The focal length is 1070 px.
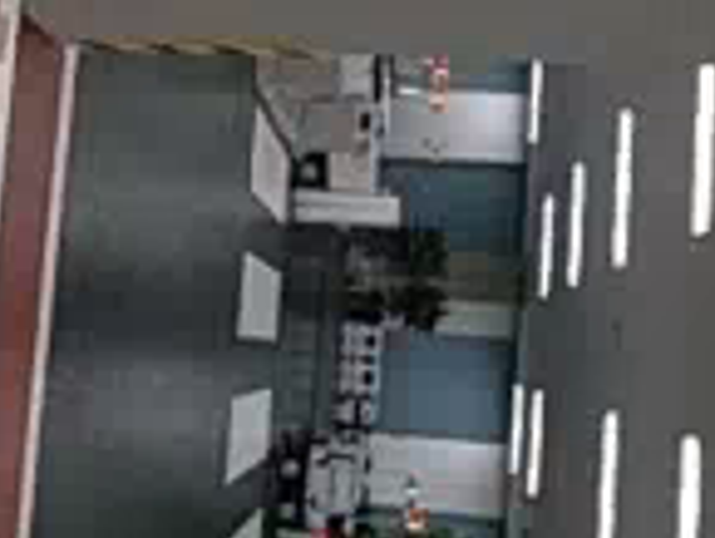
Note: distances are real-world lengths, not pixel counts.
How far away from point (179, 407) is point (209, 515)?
4.211 feet

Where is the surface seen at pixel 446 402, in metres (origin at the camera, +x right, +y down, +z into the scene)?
(1.068, 1.685, 14.021)

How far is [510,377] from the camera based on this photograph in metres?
14.032

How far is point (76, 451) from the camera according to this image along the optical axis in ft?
11.530

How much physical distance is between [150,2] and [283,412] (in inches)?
276.70

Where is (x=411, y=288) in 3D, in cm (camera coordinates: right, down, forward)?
(63.4, 24.0, 1391.9)

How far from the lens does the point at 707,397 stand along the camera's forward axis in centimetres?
640.9

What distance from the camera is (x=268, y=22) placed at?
2.702m

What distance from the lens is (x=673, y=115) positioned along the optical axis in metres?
7.812

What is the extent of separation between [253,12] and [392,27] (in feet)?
1.147

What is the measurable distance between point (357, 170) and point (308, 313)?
64.24 inches

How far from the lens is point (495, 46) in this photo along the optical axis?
2823 millimetres

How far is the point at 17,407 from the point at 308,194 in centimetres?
648.6

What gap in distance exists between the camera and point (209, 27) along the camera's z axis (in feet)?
9.028

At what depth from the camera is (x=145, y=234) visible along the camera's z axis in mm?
4250

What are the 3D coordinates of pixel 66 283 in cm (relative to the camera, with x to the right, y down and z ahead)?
(-91.3, 4.6, 326.5)

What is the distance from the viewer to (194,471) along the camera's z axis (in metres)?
5.645

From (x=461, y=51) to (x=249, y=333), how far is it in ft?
14.720
